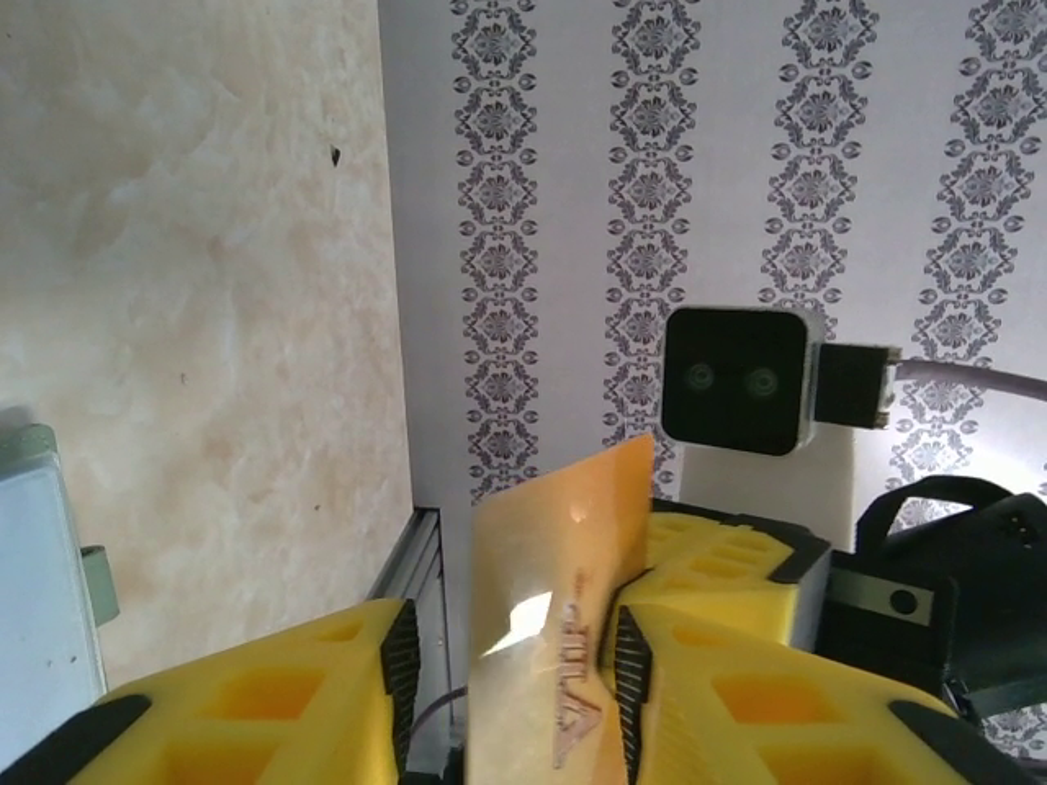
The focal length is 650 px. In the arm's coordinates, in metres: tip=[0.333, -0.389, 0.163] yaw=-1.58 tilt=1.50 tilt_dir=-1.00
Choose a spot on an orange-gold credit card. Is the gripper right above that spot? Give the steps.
Orange-gold credit card: pixel (558, 540)
Where the gripper would land: (518, 632)
Gap right in the image: about 0.001 m
Gap up in the image: about 0.014 m
Image right, in the arm's axes = (cos(yaw), sin(yaw)) = (cos(-1.58), sin(-1.58)) = (-0.009, -1.000)
Image up, in the arm's axes = (-sin(yaw), cos(yaw)) = (1.000, -0.009)
Move = gap right * image right + gap up * image up = 0.001 * (-0.009, -1.000) + 0.014 * (1.000, -0.009) = (0.014, -0.001) m
New position = tip + move = (0.333, -0.389) + (0.014, -0.001) = (0.347, -0.390) m
Length of the move = sqrt(0.014^2 + (-0.001)^2) = 0.014 m
Lined up (within 0.02 m)? 0.014 < 0.02, so yes
